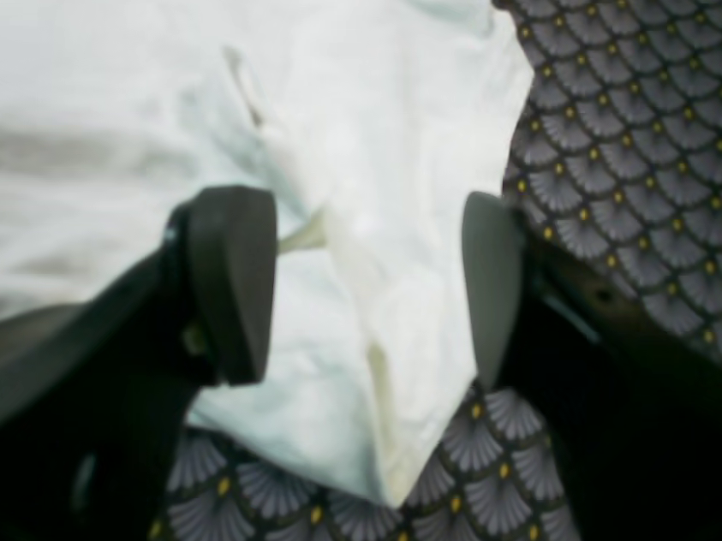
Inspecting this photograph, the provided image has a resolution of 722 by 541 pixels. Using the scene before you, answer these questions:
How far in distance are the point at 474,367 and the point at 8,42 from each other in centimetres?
24.7

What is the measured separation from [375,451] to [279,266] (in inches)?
3.07

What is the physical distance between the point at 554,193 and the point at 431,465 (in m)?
0.154

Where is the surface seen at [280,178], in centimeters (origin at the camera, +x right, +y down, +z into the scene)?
(-3.1, -3.6, 18.1)

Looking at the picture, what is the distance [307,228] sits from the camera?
18.2cm

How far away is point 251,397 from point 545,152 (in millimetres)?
200

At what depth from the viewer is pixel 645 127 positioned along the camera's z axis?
279 mm

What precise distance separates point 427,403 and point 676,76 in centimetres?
27.0

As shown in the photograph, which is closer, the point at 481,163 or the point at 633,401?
the point at 633,401

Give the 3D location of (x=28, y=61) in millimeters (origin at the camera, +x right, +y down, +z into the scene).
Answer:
(-142, -90, 199)

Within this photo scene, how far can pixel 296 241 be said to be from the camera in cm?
18.5

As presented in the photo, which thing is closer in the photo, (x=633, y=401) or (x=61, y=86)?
(x=633, y=401)

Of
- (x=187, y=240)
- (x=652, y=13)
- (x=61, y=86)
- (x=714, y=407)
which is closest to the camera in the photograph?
(x=714, y=407)

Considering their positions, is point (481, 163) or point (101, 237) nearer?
point (101, 237)

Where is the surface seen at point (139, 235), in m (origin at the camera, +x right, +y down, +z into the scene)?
(-0.085, -0.013, 0.180)

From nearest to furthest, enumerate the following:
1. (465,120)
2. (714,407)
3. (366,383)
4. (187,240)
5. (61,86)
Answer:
1. (714,407)
2. (187,240)
3. (366,383)
4. (61,86)
5. (465,120)

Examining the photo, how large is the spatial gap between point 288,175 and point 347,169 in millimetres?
48

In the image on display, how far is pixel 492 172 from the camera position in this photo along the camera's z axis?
23.2cm

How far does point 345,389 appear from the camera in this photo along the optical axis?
0.552 ft

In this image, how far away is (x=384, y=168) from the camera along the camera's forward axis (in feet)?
0.737

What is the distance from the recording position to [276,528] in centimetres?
18.7

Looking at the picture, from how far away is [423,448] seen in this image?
0.653 ft

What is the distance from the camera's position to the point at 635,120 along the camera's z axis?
0.913 ft
